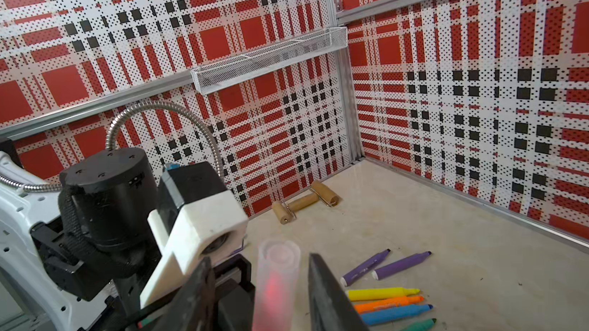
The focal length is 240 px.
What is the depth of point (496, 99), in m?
0.49
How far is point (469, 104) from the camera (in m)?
0.53
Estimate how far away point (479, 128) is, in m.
0.54
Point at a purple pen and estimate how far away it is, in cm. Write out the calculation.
Position in the image: (417, 259)
Edge pixels: (373, 276), (431, 252)
Span in the image = sqrt((431 - 373)^2 + (276 - 252)^2) = 63 px
Actual span ≈ 12.2 cm
Distance = focal length * actual span / span in the image = 240 * 12.2 / 63 = 46.5 cm
